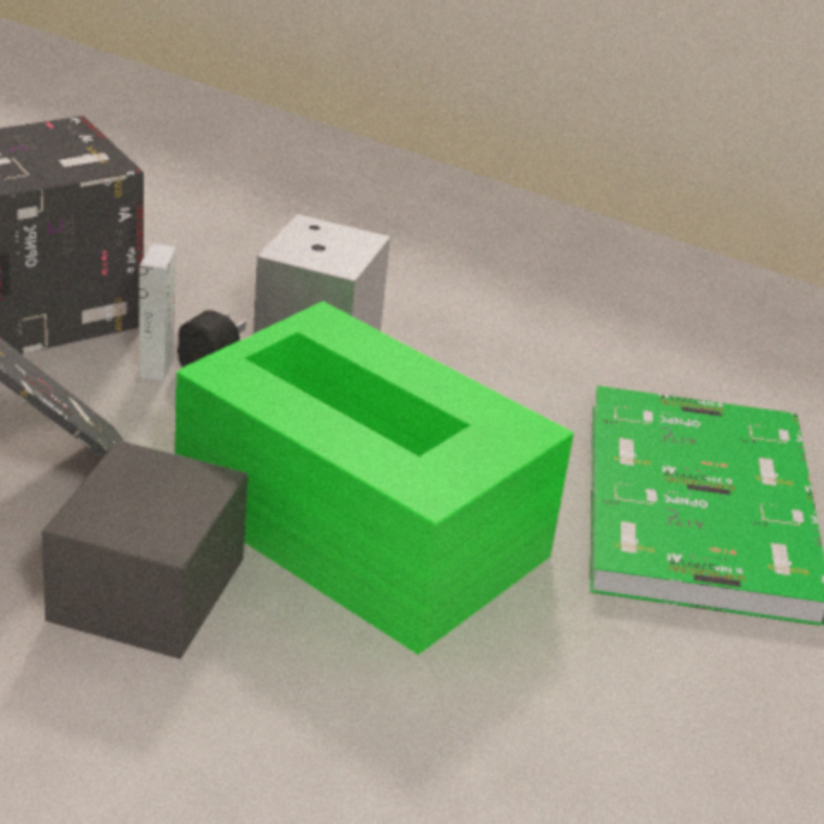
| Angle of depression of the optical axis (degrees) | 33 |
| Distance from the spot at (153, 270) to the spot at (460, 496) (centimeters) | 25.8 |
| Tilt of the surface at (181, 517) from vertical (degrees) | 90 |
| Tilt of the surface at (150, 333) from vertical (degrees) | 0 |
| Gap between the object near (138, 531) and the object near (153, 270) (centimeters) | 13.8 |
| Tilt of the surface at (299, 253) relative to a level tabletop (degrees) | 0 |
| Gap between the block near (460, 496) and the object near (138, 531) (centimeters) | 1.0 |
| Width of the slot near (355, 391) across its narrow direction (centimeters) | 4.0 |
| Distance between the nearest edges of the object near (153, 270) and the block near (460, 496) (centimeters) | 8.5 |
